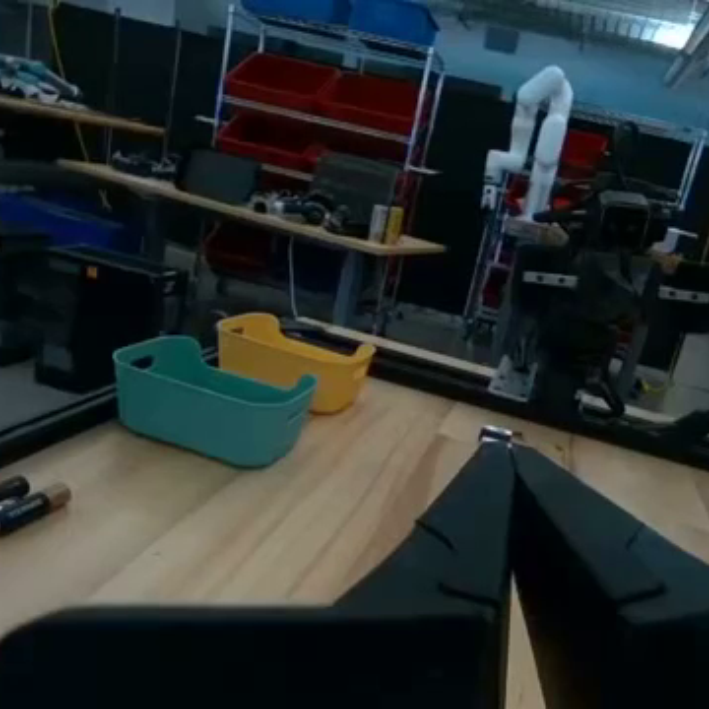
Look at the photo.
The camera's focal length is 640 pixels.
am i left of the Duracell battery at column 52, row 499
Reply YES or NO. NO.
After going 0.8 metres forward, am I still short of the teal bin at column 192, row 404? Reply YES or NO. NO.
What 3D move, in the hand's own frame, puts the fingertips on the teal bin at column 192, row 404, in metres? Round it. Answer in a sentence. It's 0.21 metres to the left, 0.14 metres down and 0.35 metres forward.
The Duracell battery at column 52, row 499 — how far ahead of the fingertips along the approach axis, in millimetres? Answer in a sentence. Along the tool axis, the Duracell battery at column 52, row 499 sits beyond the tool tip by 244 millimetres.
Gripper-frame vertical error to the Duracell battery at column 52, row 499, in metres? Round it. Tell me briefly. You'd move 0.16 metres down.
